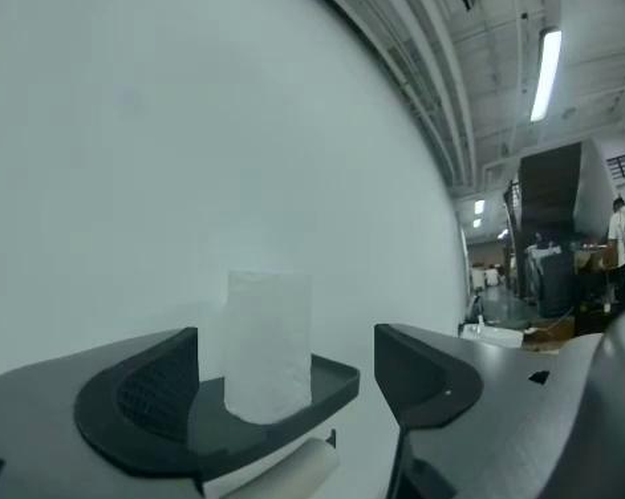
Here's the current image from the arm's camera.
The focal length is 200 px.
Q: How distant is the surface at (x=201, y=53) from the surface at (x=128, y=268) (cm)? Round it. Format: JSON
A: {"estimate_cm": 28}
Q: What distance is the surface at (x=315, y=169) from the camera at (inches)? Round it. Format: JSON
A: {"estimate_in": 12}
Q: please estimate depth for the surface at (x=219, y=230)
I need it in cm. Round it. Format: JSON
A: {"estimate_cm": 18}
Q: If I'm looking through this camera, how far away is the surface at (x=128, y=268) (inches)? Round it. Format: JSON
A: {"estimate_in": 5}
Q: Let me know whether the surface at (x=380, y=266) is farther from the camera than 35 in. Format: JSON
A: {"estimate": false}
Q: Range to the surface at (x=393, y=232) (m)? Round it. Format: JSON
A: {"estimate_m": 0.54}
